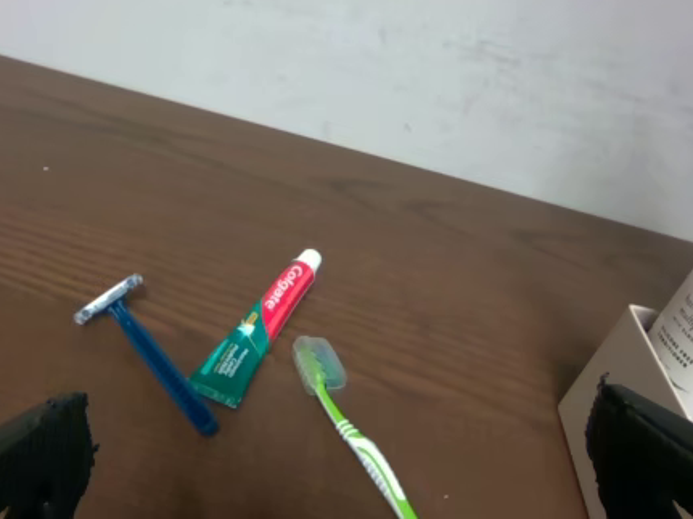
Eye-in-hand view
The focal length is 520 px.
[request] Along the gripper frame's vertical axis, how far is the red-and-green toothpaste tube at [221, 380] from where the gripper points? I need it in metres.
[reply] 0.129 down
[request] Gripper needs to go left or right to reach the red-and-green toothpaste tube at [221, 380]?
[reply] left
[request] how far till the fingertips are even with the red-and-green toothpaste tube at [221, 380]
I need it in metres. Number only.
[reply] 0.152
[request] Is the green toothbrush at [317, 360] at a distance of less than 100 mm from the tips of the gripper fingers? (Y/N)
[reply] N.
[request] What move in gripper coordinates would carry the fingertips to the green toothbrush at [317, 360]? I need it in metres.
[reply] 0.007 left, then 0.138 down, then 0.179 forward
